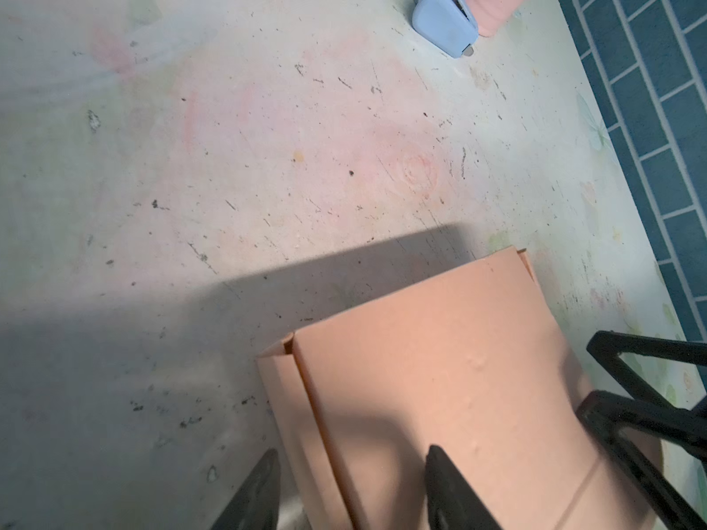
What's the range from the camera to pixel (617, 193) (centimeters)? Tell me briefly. 42.8 cm from the camera.
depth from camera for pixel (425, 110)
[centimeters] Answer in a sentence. It's 24.0 cm away.
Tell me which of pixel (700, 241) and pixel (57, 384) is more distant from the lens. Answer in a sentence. It's pixel (700, 241).
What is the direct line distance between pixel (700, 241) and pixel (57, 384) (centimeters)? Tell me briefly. About 71.5 cm, straight-line.
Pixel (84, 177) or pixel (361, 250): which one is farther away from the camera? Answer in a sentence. Pixel (361, 250) is more distant.
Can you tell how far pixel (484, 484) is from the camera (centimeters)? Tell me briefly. Maybe 10.6 cm.
